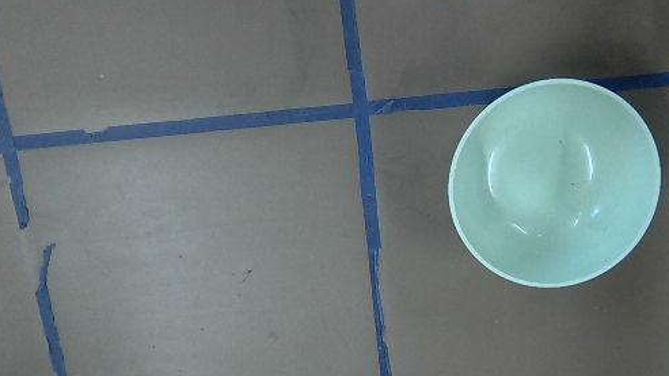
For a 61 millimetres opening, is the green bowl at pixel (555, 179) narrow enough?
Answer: No.
